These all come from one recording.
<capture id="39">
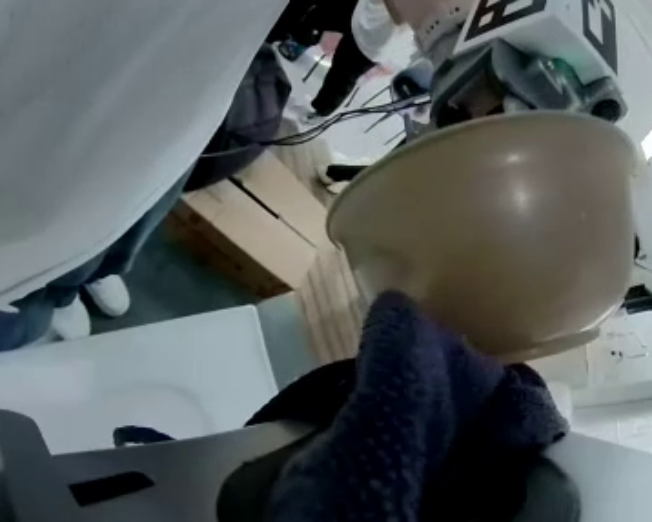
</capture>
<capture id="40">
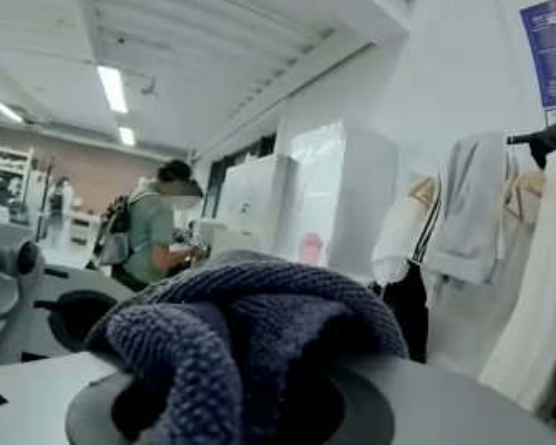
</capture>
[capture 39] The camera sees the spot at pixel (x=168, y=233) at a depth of 96.1 cm.
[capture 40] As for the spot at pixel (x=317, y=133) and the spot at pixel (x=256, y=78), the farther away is the spot at pixel (x=256, y=78).
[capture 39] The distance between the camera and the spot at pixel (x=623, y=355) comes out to 71.7 cm.
